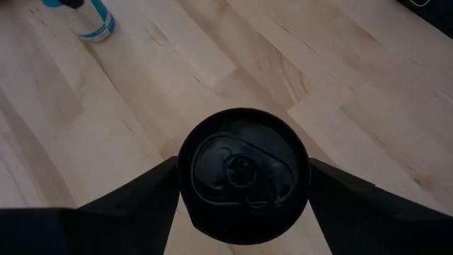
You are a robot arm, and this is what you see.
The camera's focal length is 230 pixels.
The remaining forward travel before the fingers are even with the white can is 8.3 inches.
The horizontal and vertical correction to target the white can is 7.2 inches to the left and 3.6 inches up.
